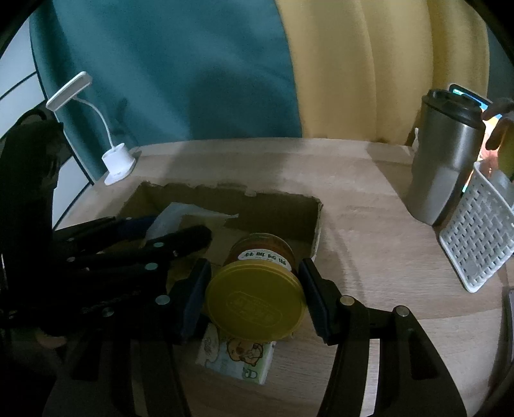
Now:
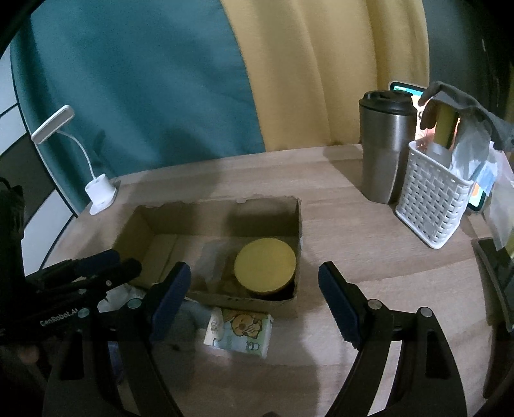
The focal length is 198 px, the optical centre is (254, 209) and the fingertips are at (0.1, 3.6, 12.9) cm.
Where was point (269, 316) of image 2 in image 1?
[272, 343]
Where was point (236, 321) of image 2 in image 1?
[233, 343]
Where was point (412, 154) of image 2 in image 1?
[475, 178]
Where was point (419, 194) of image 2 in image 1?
[471, 227]
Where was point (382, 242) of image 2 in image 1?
[418, 273]
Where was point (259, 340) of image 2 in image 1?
[257, 368]
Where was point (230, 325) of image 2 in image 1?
[226, 347]
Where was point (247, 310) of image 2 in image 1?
[247, 335]
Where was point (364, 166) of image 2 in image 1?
[414, 176]
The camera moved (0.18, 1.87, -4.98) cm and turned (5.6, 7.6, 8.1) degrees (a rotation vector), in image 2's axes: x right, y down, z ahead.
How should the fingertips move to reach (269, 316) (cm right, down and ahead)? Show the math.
In image 1: (272, 343)
Lens distortion: too large to triangulate
Depth ≈ 17.6 cm
Right of the camera ≈ 1.5 cm
Down from the camera ≈ 10.6 cm
From the fingertips = (right, down, depth) − fingertips = (1.5, 10.6, 17.6) − (0.1, 3.6, 12.9) = (1.4, 7.0, 4.7) cm
Between the fingers? no
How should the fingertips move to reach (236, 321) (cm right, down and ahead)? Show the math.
In image 1: (233, 343)
Lens distortion: too large to triangulate
Depth ≈ 17.4 cm
Right of the camera ≈ -1.8 cm
Down from the camera ≈ 11.1 cm
From the fingertips = (right, down, depth) − fingertips = (-1.8, 11.1, 17.4) − (0.1, 3.6, 12.9) = (-1.9, 7.5, 4.5) cm
Between the fingers? no
